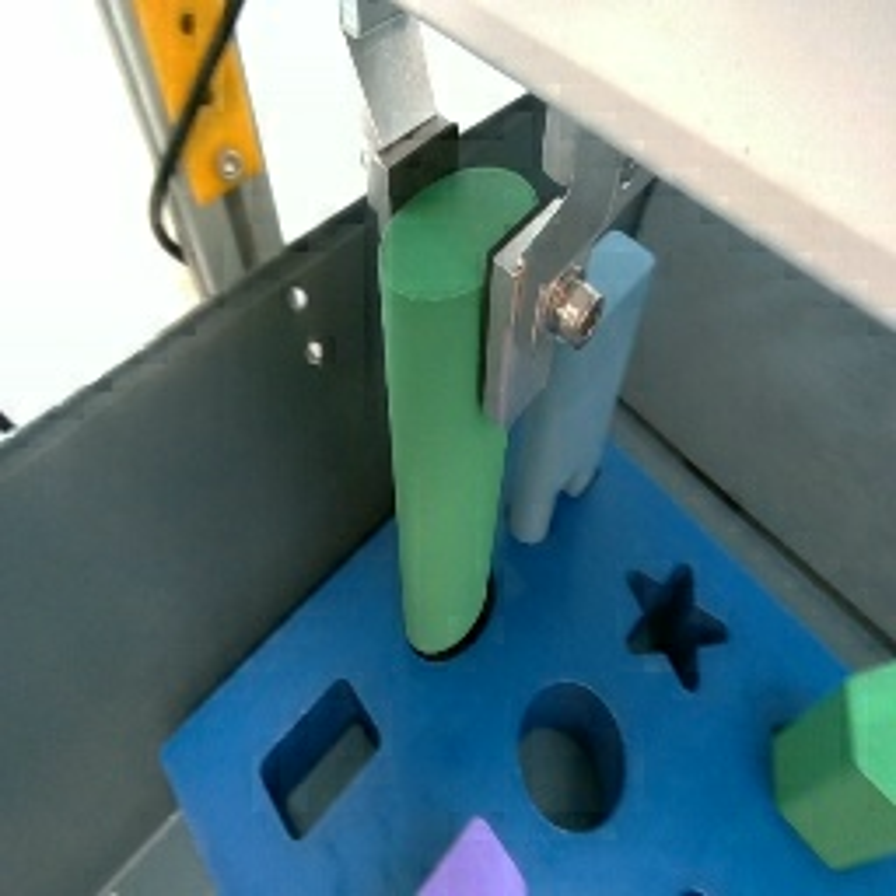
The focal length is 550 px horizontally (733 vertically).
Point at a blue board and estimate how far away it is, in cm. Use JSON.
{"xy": [694, 810], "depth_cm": 20.6}
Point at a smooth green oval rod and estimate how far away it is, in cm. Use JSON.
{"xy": [435, 250], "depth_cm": 12.2}
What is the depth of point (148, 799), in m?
0.241
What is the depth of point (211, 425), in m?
0.211
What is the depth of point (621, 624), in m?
0.240
